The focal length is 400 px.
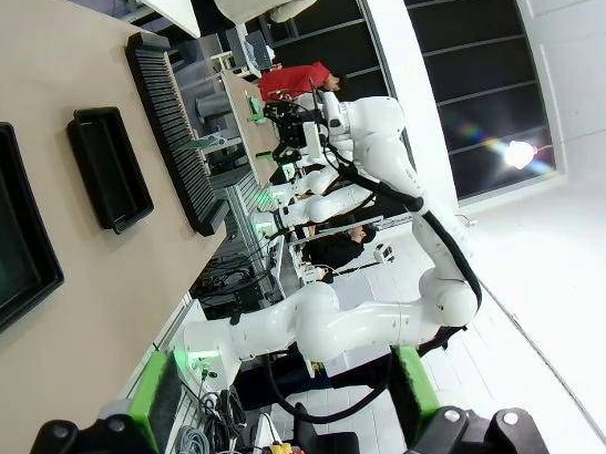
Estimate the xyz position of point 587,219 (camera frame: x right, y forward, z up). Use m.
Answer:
(3.215, 3.713, 0.088)

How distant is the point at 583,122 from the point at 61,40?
5.289 metres

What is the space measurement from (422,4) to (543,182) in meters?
2.913

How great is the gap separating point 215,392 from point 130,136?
2.208ft

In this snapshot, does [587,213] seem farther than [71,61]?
Yes

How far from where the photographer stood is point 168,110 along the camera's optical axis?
0.863 metres

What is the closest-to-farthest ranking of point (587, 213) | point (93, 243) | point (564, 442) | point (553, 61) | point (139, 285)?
point (93, 243) → point (139, 285) → point (564, 442) → point (587, 213) → point (553, 61)

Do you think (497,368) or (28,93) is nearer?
(28,93)

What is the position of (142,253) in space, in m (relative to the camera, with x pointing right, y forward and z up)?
(-0.269, 0.635, -0.044)

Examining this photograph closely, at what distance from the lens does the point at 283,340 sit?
95.4 centimetres

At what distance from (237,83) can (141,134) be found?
158.4 centimetres

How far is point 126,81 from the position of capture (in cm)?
71.7

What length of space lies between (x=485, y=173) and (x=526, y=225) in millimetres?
1107

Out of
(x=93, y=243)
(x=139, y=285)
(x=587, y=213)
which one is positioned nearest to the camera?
(x=93, y=243)

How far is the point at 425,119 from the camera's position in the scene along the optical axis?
15.962 ft

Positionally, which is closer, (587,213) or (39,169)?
(39,169)

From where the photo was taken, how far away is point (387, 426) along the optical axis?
2.764 meters

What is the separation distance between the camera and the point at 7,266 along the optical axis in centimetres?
33.0

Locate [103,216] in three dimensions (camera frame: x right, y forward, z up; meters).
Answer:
(-0.287, 0.529, 0.016)

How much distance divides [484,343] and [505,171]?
9.703 feet

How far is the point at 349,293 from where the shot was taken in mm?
2739

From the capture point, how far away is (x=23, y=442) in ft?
0.897

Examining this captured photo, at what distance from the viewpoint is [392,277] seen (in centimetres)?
440.5
